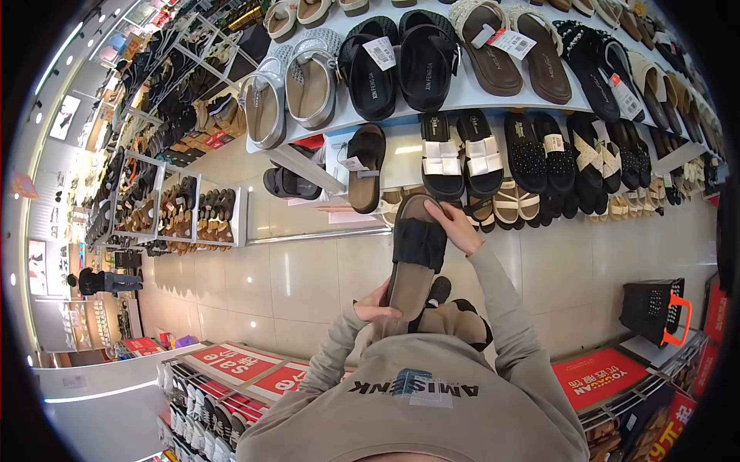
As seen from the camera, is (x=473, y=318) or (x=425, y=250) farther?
(x=473, y=318)

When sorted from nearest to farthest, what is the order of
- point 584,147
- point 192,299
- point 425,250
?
point 425,250 → point 584,147 → point 192,299

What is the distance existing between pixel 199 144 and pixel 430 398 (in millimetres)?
2828

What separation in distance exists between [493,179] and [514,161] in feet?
0.274

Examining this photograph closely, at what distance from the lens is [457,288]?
52.98 inches

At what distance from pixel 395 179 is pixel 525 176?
342mm

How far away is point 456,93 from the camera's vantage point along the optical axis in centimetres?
26.9

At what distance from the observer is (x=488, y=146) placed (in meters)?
0.474

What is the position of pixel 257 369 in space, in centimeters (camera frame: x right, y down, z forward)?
(-76.9, 87.6, 123.8)

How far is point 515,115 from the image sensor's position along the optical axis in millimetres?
510

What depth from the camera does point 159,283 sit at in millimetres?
2343

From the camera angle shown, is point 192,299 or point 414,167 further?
point 192,299

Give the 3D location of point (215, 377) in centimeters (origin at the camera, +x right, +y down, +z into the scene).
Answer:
(-95.9, 85.8, 100.1)

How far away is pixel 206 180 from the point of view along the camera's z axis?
6.219 feet

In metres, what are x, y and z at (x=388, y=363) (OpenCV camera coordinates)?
(0.025, 0.244, 0.405)

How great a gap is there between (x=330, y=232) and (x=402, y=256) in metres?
1.274

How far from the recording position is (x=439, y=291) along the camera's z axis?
1.325 m

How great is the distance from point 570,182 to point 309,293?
1614 mm

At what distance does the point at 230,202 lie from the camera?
5.581ft

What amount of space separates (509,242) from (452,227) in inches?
43.72

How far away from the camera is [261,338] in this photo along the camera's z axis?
169.5 centimetres

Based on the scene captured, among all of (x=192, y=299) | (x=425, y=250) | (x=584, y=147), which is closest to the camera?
(x=425, y=250)

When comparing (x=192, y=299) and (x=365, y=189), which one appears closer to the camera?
(x=365, y=189)
